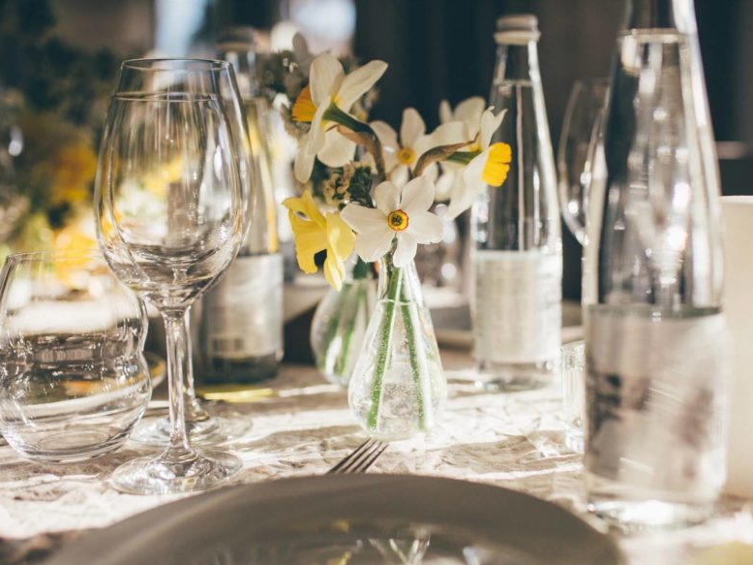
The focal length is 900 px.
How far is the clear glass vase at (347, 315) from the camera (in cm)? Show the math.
Edge pixels: (361, 260), (321, 375)
Physical size ≈ 12.4 cm
Size in pixels = √((361 - 321)² + (375 - 260)²) = 122 px
Depth = focal length · physical size / size in pixels = 900 · 12.4 / 122 = 91.5 cm
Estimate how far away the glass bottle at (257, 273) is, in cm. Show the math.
Edge pixels: (251, 31), (233, 385)
Physical size ≈ 37.6 cm
Size in pixels = √((251 - 233)² + (385 - 31)²) = 354 px
Depth = focal length · physical size / size in pixels = 900 · 37.6 / 354 = 95.6 cm
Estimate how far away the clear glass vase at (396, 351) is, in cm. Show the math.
Edge pixels: (391, 262), (391, 441)
Physical size ≈ 14.8 cm
Size in pixels = 441 - 262 = 179 px
Depth = focal length · physical size / size in pixels = 900 · 14.8 / 179 = 74.4 cm
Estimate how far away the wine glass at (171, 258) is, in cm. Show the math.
Edge pixels: (171, 58), (171, 496)
Physical size ≈ 32.5 cm
Size in pixels = 496 - 58 = 438 px
Depth = focal length · physical size / size in pixels = 900 · 32.5 / 438 = 66.8 cm
